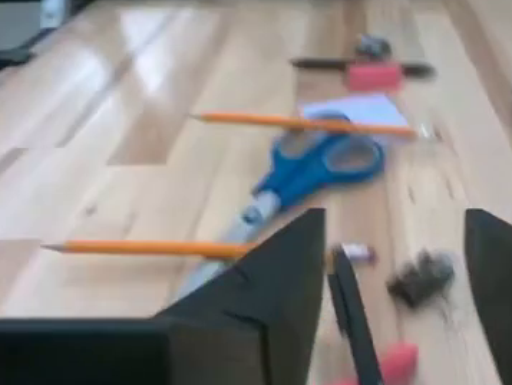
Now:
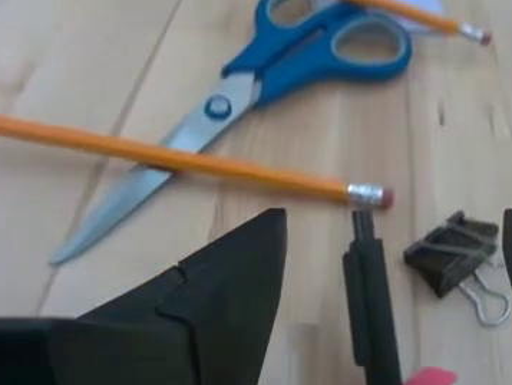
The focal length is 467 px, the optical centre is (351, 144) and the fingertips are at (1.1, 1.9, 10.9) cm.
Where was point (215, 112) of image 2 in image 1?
[251, 219]
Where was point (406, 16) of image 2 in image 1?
[379, 133]
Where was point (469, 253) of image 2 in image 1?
[435, 280]
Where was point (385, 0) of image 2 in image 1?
[360, 126]
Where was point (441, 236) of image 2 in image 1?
[413, 272]
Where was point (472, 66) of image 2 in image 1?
[433, 157]
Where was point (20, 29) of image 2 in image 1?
[126, 194]
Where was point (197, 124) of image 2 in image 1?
[239, 228]
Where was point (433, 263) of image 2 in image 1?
[408, 289]
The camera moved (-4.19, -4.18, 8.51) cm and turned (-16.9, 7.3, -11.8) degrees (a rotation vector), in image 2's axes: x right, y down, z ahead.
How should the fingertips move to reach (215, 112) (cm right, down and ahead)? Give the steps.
Same point in image 1: (251, 219)
Lens distortion: small
Without the rotation = (251, 219) rotated by (16.9, -7.3, 11.8) degrees = (187, 52)
Disparity in y = 52 - 112 = -60 px
Pixels from centre = 52 - 144 = -92 px
Depth = (focal length * move down - pixels from centre * move ahead) / disparity = (467 * (-4.18) - (-92) * 8.51) / (-60) = (-1952.06 - (-782.92)) / (-60) = -1169.14 / (-60) = 19.5 cm
Right of the camera = (x - centre x) * depth / focal length = (215 - 351) * 19.5 / 467 = -5.7 cm
Down from the camera = (y - centre y) * depth / focal length = (112 - 144) * 19.5 / 467 = -1.3 cm
Offset = (right, down, depth) - fingertips = (-5.7, -1.3, 19.5) - (1.1, 1.9, 10.9) = (-6.8, -3.2, 8.6) cm
Between the fingers? no
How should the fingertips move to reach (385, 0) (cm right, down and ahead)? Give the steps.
Same point in image 1: (360, 126)
Lens distortion: small
Without the rotation = (360, 126) rotated by (16.9, -7.3, 11.8) degrees = (318, -21)
Disparity in x = 318 - 385 = -67 px
Pixels from centre = 318 - 351 = -33 px
Depth = (focal length * move right - pixels from centre * move ahead) / disparity = (467 * (-4.19) - (-33) * 8.51) / (-67) = (-1956.73 - (-280.83)) / (-67) = -1675.9 / (-67) = 25.0 cm
Right of the camera = (x - centre x) * depth / focal length = (385 - 351) * 25.0 / 467 = 1.8 cm
Down from the camera = (y - centre y) * depth / focal length = (0 - 144) * 25.0 / 467 = -7.7 cm
Offset = (right, down, depth) - fingertips = (1.8, -7.7, 25.0) - (1.1, 1.9, 10.9) = (0.7, -9.6, 14.1) cm
Between the fingers? no
